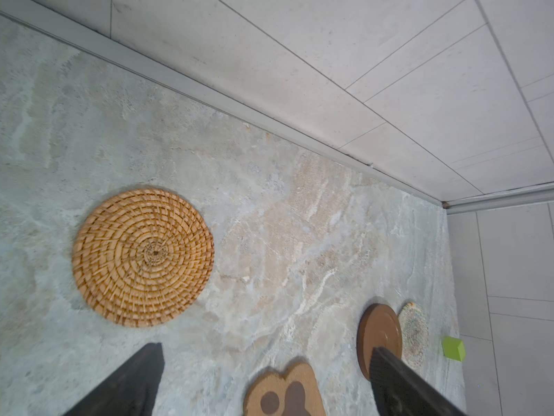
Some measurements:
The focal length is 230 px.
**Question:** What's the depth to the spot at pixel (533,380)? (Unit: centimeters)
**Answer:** 51.7 centimeters

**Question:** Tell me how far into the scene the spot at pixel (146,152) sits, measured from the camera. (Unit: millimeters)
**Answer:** 210 millimeters

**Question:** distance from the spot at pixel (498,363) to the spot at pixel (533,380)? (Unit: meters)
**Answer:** 0.055 meters

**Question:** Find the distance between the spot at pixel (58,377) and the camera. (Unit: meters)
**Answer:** 0.148 meters

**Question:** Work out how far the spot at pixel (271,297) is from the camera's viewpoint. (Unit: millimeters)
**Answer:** 263 millimeters

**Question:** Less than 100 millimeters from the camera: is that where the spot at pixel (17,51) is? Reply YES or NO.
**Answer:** NO

